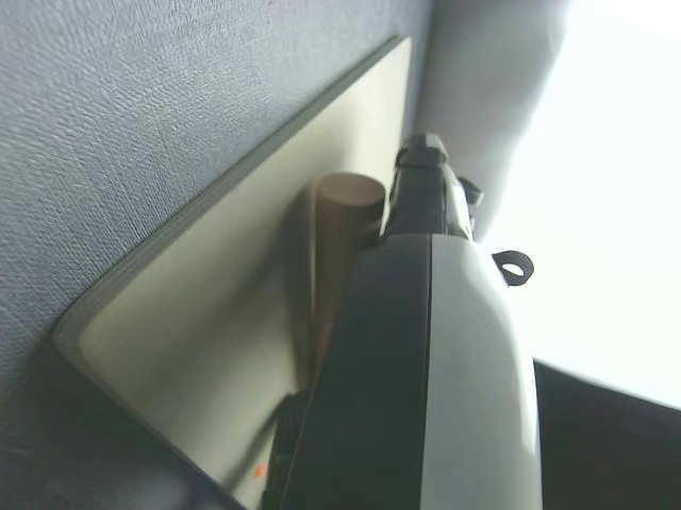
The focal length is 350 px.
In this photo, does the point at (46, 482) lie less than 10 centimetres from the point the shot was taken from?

yes

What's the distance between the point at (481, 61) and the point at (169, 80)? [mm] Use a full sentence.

The 3D distance between the point at (481, 61) and the point at (169, 80) comes to 252 millimetres.

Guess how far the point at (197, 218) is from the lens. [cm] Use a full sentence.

The camera sees the point at (197, 218) at a depth of 8.2 centimetres.

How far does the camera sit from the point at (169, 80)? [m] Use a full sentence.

Seen from the camera, the point at (169, 80) lies at a depth of 0.068 metres.

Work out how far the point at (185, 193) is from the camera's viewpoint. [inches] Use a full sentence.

The depth of the point at (185, 193) is 3.1 inches.

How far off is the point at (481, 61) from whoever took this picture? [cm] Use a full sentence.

In this image, the depth of the point at (481, 61) is roughly 25.5 centimetres.

